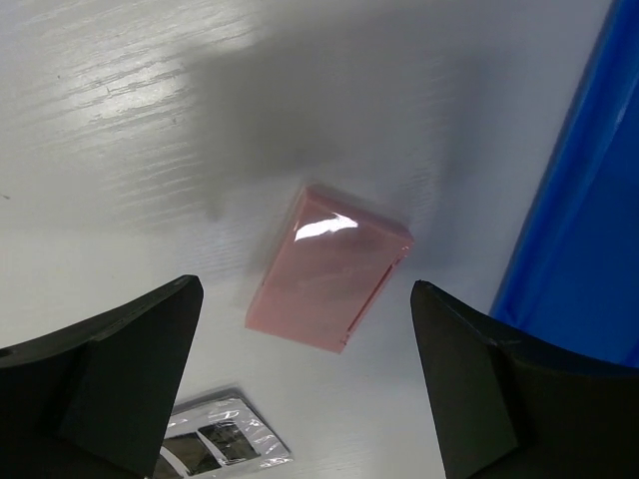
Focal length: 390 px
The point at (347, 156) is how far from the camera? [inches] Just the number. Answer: 6.1
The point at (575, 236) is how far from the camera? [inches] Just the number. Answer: 6.3
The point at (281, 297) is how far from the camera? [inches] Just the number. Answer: 7.2
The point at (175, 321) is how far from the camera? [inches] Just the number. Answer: 4.9
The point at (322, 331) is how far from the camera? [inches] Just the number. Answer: 7.6
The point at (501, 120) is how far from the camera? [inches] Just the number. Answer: 6.0
